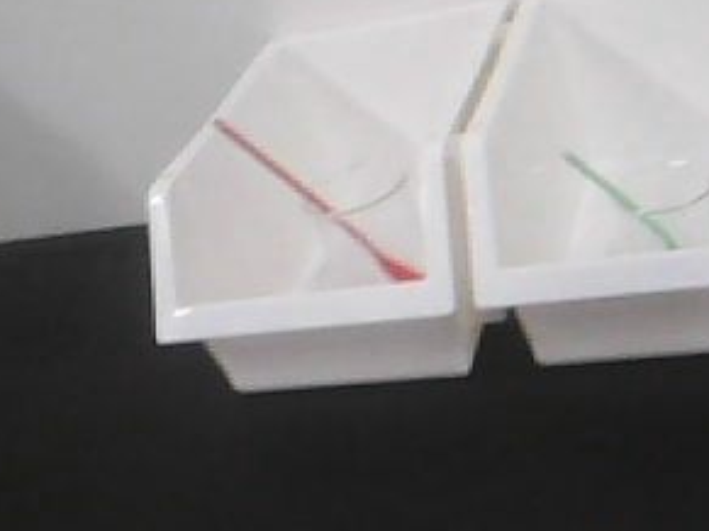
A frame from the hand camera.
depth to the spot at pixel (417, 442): 21.2 inches.
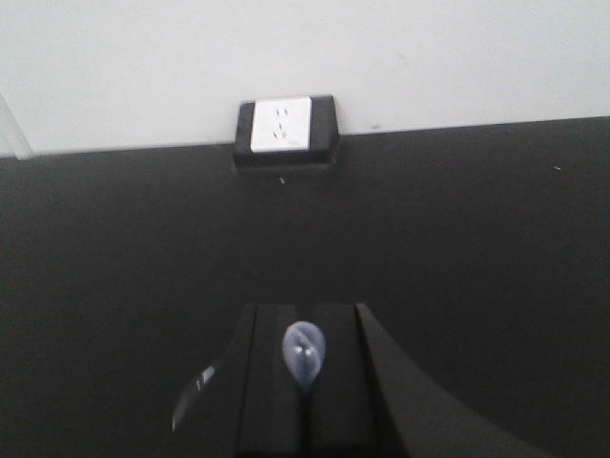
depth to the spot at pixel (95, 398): 15.3 inches.
